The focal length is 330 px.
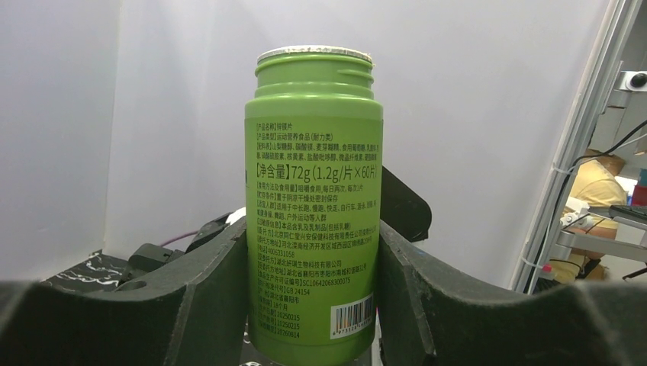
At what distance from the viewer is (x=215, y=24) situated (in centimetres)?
74.9

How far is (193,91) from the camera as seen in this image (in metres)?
0.786

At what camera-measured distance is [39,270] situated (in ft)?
2.369

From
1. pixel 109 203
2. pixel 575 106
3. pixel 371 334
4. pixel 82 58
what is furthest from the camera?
pixel 109 203

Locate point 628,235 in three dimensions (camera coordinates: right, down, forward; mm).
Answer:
(753, 119, 789)

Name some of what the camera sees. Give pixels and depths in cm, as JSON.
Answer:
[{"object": "uncapped green plastic pill bottle", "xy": [313, 152], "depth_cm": 9.8}]

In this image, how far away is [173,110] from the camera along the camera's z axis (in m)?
0.801

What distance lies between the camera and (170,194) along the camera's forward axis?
0.840m

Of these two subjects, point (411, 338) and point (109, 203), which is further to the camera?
point (109, 203)

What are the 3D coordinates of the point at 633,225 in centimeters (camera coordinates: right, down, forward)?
(54.6, 6.8, 56.3)

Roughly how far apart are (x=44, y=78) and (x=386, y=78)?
0.688 m

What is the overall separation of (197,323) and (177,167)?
0.816 metres

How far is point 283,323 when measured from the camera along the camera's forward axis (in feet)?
0.346

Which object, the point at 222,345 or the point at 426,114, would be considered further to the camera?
the point at 426,114

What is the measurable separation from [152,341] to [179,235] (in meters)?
0.869

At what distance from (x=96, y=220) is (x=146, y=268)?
0.571 m

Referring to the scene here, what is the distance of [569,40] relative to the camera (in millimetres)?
644

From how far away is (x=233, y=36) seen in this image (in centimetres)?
74.8
